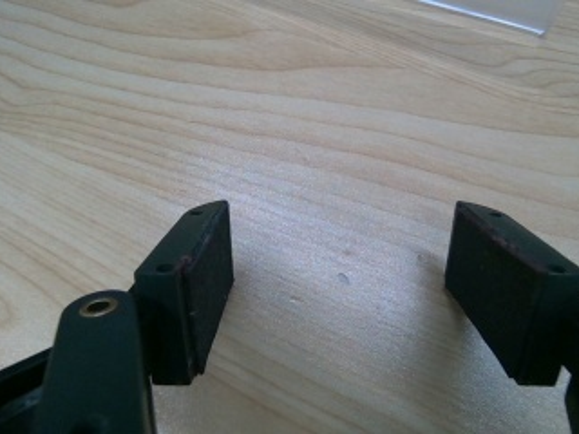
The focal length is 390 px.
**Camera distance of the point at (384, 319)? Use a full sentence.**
The estimated depth of the point at (384, 319) from the camera is 0.099 m.

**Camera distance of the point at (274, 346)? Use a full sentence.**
The estimated depth of the point at (274, 346) from the camera is 0.097 m.

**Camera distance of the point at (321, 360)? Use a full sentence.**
The estimated depth of the point at (321, 360) from the camera is 0.095 m.

